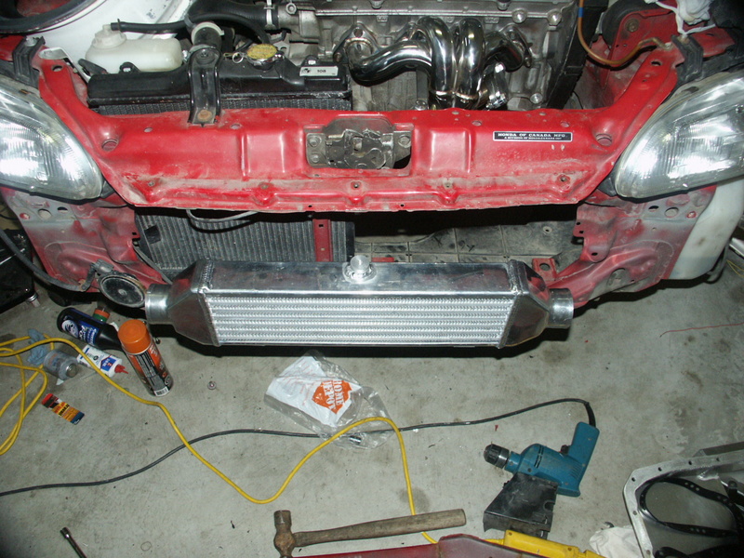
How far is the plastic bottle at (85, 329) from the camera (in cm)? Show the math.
Endpoints: (56, 319), (122, 349)
Real size: about 16.5 cm
Size in pixels = sqrt((122 - 56)^2 + (349 - 319)^2) = 72 px
Focal length: about 620 px
Distance = focal length * real size / size in pixels = 620 * 16.5 / 72 = 142.1 cm
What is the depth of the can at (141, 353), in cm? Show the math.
Endpoints: (126, 321), (163, 395)
Real size: about 17.5 cm
Size in pixels = sqrt((163 - 126)^2 + (395 - 321)^2) = 83 px
Distance = focal length * real size / size in pixels = 620 * 17.5 / 83 = 130.7 cm
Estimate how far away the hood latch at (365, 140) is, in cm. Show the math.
Endpoints: (305, 142), (411, 142)
Real size: about 14.9 cm
Size in pixels = 411 - 305 = 106 px
Distance = focal length * real size / size in pixels = 620 * 14.9 / 106 = 87.2 cm
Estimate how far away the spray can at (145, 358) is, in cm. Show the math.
Endpoints: (126, 321), (164, 395)
Real size: about 17.5 cm
Size in pixels = sqrt((164 - 126)^2 + (395 - 321)^2) = 83 px
Distance = focal length * real size / size in pixels = 620 * 17.5 / 83 = 130.7 cm
